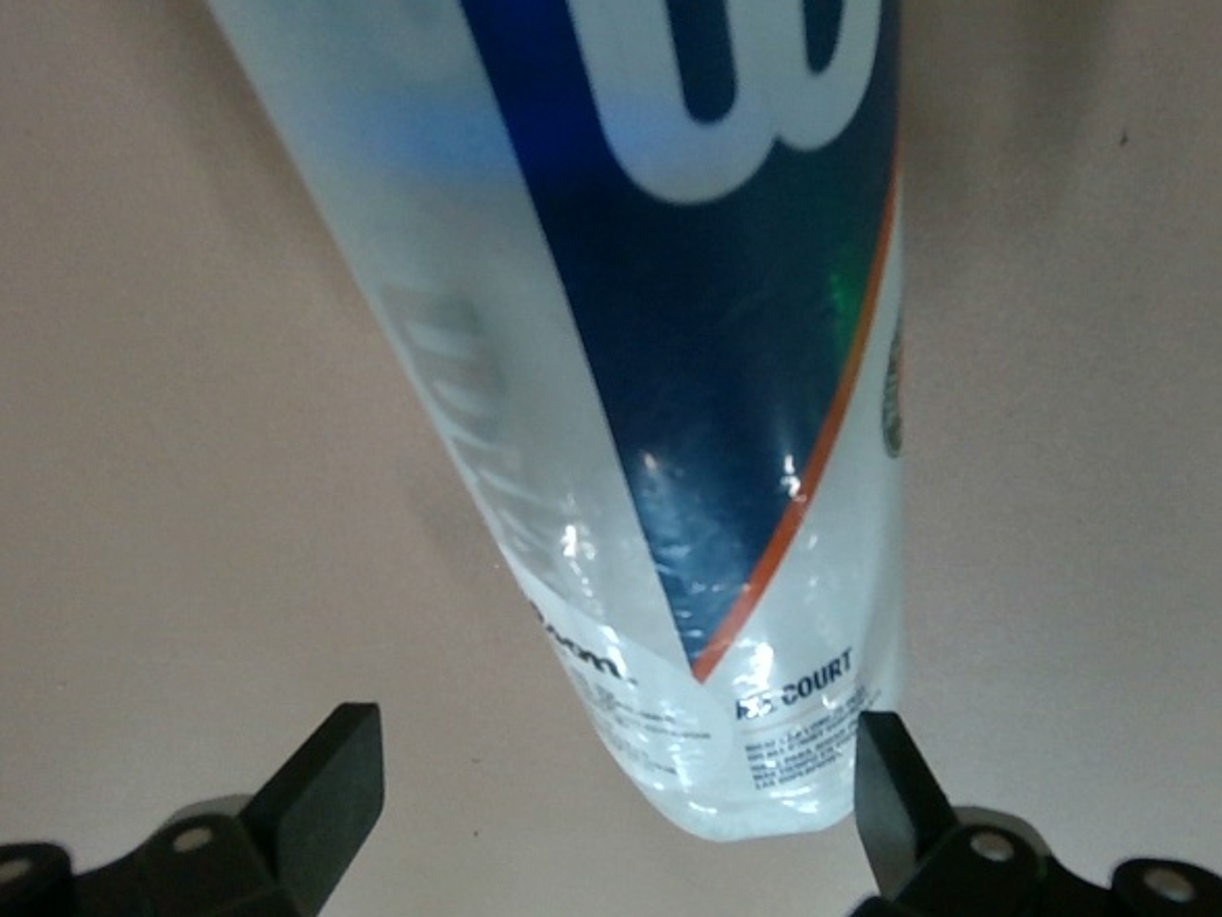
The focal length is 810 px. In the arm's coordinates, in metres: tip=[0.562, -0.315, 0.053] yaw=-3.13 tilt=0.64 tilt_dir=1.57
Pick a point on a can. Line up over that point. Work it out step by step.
Can: pixel (686, 360)
Where the gripper would land: (621, 756)
Error right in the picture ~ 0.014 m
Error up in the picture ~ 0.106 m
Picture right, in the arm's axes = (cos(yaw), sin(yaw)) = (cos(-3.13), sin(-3.13)) = (-1.000, -0.012)
Picture up, in the arm's axes = (-sin(yaw), cos(yaw)) = (0.012, -1.000)
Move = error right * picture right + error up * picture up = 0.014 * (-1.000, -0.012) + 0.106 * (0.012, -1.000) = (-0.013, -0.106) m
New position = tip + move = (0.562, -0.315) + (-0.013, -0.106) = (0.549, -0.421) m
Length of the move = sqrt((-0.013)**2 + (-0.106)**2) = 0.107 m
Lined up before moving (within 0.02 m)? 0.107 >= 0.02, so no
